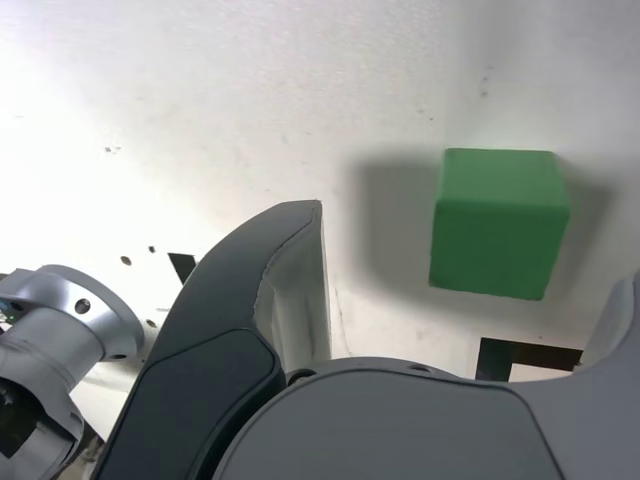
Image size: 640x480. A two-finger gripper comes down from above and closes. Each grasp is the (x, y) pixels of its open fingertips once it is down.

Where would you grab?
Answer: [[408, 200], [579, 211]]

